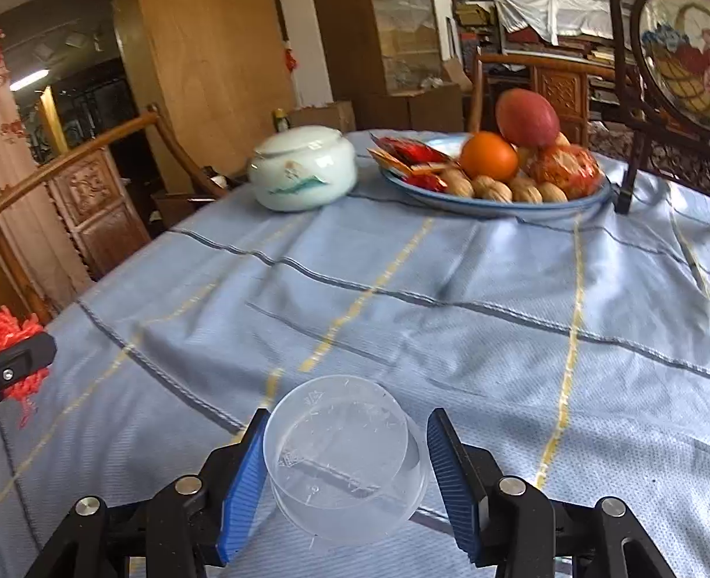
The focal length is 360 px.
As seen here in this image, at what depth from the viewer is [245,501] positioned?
76 mm

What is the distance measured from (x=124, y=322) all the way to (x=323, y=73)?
7.927 feet

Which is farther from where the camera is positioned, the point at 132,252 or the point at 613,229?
the point at 132,252

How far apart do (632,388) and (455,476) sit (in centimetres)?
17.0

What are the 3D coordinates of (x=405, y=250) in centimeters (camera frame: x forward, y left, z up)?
(32.3, -4.6, 3.5)

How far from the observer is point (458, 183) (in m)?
0.369

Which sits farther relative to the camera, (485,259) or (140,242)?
(140,242)

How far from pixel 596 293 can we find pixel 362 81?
2.292 metres

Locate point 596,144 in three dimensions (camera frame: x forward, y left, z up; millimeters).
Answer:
(2096, -1797, 1145)

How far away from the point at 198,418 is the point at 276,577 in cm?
11.4

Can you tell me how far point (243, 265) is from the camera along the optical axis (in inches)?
13.53

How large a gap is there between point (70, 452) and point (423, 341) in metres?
0.273

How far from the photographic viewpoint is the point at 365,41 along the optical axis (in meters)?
1.888

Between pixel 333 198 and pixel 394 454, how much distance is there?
1.163 ft

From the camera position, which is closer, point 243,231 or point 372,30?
point 243,231

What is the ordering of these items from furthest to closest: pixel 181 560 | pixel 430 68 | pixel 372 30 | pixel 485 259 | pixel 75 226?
pixel 430 68, pixel 372 30, pixel 75 226, pixel 485 259, pixel 181 560

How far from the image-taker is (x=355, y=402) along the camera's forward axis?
131mm

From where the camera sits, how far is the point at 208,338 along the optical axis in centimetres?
25.8

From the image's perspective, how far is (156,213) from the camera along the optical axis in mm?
2723

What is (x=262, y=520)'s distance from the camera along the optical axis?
0.471 feet

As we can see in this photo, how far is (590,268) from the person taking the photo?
260mm

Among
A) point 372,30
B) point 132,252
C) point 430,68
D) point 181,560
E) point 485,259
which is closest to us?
point 181,560

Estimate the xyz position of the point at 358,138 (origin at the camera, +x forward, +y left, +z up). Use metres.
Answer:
(0.705, -0.007, 0.316)
